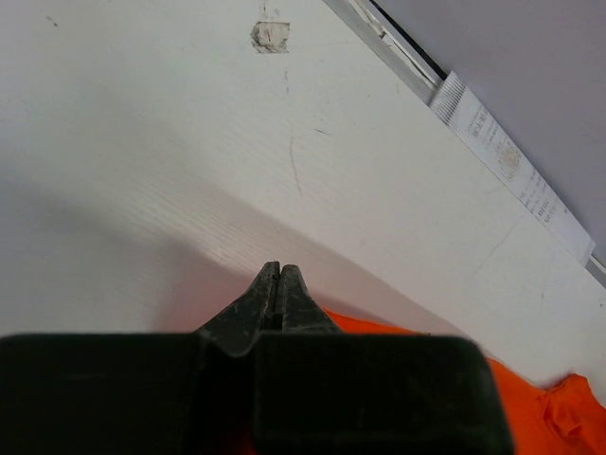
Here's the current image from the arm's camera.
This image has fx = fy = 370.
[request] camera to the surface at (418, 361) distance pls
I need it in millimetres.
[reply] 33 millimeters or so.
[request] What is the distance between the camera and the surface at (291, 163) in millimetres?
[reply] Maybe 253 millimeters.
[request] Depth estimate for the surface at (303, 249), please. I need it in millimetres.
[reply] Roughly 259 millimeters.
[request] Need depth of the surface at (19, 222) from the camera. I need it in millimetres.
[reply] Estimated at 183 millimeters.
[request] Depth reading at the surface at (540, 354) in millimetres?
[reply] 400 millimeters or so.
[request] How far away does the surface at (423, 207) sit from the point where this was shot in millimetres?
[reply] Roughly 313 millimeters from the viewpoint.
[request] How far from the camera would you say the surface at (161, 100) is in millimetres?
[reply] Its depth is about 214 millimeters.
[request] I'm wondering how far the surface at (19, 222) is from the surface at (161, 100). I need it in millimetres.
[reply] Roughly 98 millimeters.
